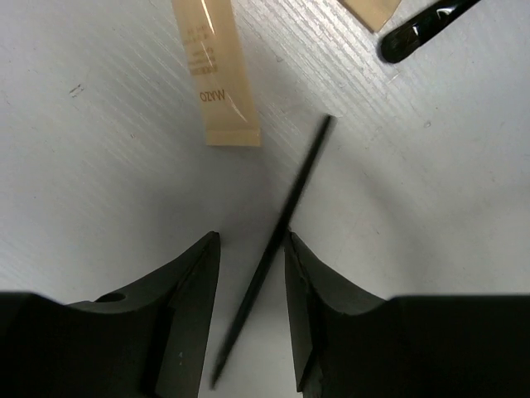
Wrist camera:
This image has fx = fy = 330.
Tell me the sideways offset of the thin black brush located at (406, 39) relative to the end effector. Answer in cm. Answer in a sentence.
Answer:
My estimate is 6 cm right.
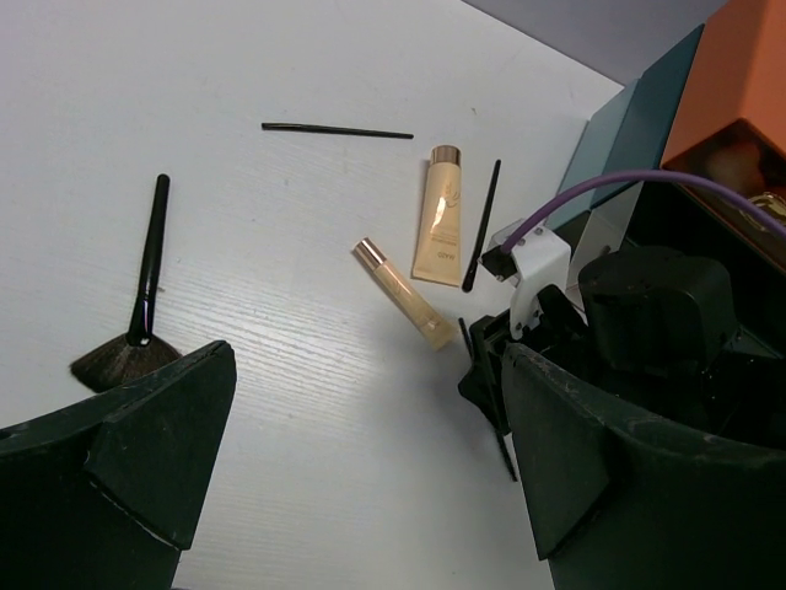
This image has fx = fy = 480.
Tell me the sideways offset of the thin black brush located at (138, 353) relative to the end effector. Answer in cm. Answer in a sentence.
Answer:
My estimate is 18 cm left.
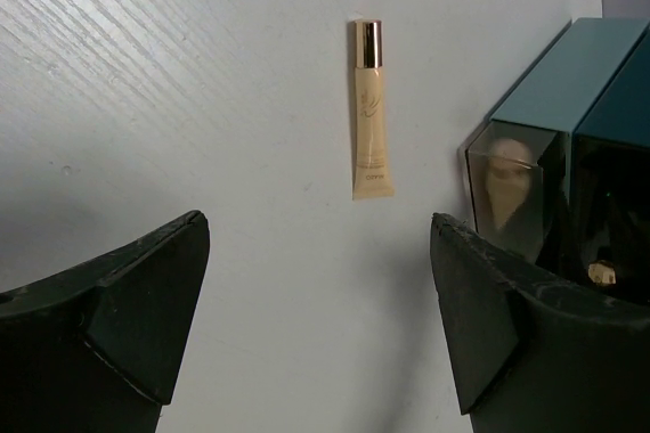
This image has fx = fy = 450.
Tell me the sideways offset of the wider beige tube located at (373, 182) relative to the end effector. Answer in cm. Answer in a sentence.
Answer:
My estimate is 3 cm right.
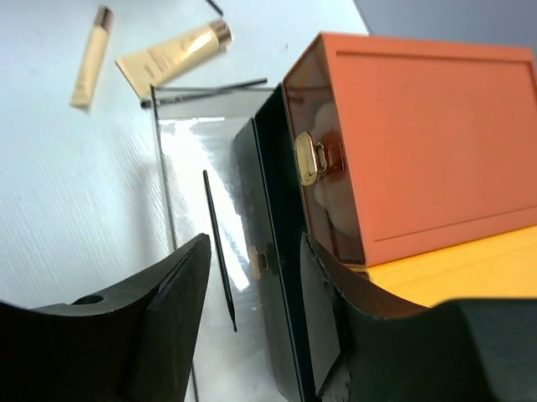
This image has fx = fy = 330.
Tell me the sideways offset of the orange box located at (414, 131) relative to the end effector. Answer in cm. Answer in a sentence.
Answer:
My estimate is 11 cm right.
